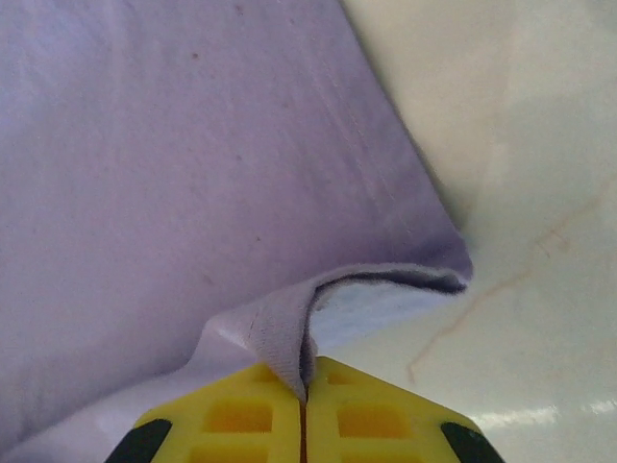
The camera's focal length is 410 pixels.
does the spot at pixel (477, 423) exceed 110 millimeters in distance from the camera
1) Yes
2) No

1

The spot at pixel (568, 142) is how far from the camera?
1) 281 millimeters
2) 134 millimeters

2

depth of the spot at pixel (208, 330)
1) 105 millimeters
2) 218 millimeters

2

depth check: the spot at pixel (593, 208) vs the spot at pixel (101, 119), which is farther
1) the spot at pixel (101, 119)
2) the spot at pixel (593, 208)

1

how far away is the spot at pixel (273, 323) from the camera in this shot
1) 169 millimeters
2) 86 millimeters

2

